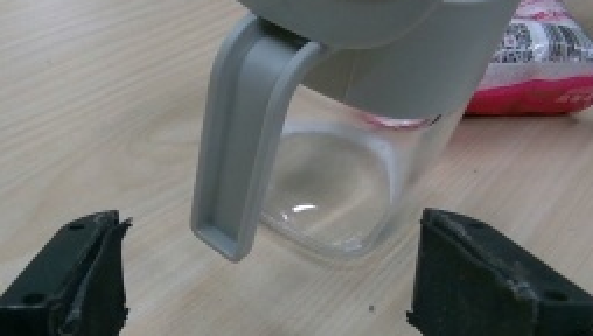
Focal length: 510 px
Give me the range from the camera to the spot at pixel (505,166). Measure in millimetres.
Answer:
266 mm
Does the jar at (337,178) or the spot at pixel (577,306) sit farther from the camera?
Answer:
the jar at (337,178)
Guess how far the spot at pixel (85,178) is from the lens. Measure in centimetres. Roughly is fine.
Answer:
21 cm
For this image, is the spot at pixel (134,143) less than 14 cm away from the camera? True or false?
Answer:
false
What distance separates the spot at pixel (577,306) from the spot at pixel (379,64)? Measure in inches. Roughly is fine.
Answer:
3 in
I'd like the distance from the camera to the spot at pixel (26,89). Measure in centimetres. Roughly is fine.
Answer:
24 cm
